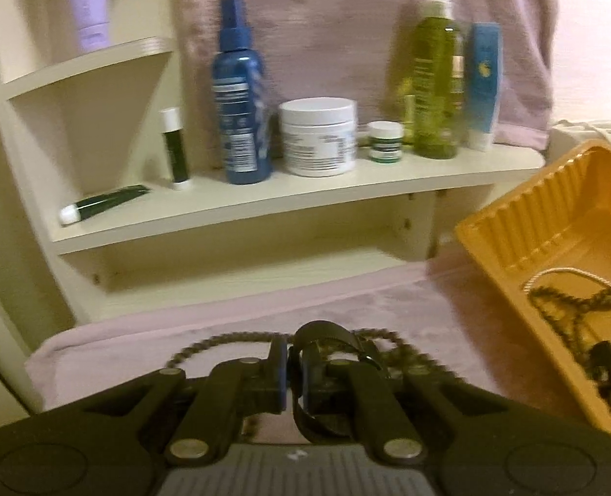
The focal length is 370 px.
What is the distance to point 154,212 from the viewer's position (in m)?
0.251

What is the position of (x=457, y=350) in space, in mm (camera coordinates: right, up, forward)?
(110, -74, 241)

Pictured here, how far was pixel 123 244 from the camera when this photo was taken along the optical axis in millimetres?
341

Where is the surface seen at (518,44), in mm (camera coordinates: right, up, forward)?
(233, 223, 302)

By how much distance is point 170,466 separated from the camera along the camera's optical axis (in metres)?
0.053

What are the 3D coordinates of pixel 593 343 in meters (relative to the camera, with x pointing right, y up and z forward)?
(0.222, -0.071, 0.208)

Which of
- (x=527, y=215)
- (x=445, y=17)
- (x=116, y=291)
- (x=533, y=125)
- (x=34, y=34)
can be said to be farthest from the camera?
(x=533, y=125)

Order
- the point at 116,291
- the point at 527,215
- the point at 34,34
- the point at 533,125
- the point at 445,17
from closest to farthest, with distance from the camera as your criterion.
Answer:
the point at 34,34 → the point at 445,17 → the point at 527,215 → the point at 116,291 → the point at 533,125

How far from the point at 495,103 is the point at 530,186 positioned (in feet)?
0.287

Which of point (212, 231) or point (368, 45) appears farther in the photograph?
point (212, 231)

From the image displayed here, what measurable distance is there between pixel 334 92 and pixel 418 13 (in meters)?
0.114

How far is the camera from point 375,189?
27.3 cm

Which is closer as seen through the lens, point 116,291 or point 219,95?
point 219,95

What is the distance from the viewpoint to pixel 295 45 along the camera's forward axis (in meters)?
0.268

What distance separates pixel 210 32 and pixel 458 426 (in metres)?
0.297

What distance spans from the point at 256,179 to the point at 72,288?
0.582 ft

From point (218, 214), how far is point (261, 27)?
0.518 feet

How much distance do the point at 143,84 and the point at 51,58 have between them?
0.306 ft

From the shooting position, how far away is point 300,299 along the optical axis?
29.7 cm

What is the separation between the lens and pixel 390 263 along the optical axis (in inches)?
13.64

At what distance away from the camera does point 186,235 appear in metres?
0.352

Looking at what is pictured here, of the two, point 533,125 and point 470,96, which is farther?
point 533,125

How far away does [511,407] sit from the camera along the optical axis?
6.7 cm
